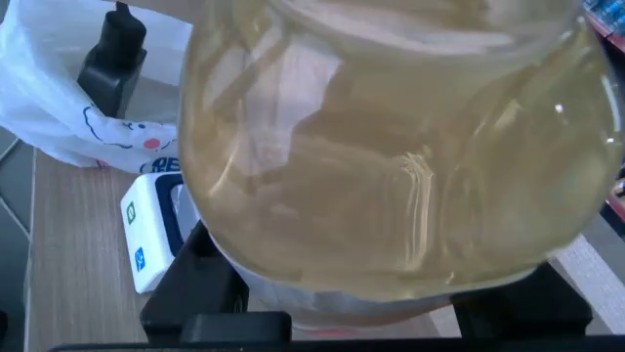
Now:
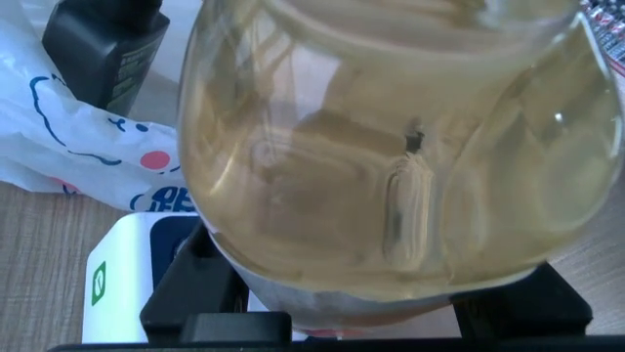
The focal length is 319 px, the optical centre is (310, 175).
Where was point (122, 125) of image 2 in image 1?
[131, 126]
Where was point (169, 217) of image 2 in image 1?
[163, 175]
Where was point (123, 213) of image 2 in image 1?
[136, 175]
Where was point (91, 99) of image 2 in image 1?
[109, 110]
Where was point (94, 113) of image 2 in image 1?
[115, 122]
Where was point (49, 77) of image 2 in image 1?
[90, 106]
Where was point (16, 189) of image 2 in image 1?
[72, 166]
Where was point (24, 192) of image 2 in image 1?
[76, 167]
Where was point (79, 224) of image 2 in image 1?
[111, 183]
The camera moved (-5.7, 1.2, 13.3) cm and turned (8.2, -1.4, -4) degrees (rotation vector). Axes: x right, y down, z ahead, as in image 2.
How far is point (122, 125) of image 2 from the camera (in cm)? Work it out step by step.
Match in image 1: (131, 126)
Lens distortion: small
Corrected for the turn = (131, 126) rotated by (-8.2, 1.4, 4) degrees = (146, 161)
Parallax in y = 161 - 125 = 36 px
Pixels from centre = 161 - 175 = -14 px
Depth = (focal length · move down - pixels from centre · move ahead) / parallax = (319 · 1.2 - (-14) · 13.3) / 36 = (382.8 - (-186.2)) / 36 = 569 / 36 = 15.8 cm
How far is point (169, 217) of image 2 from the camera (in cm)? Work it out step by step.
Match in image 1: (163, 175)
Lens distortion: small
Corrected for the turn = (163, 175) rotated by (-8.2, 1.4, 4) degrees = (170, 211)
Parallax in y = 211 - 217 = -6 px, too small to triangulate
Estimated depth ≈ 16.4 cm
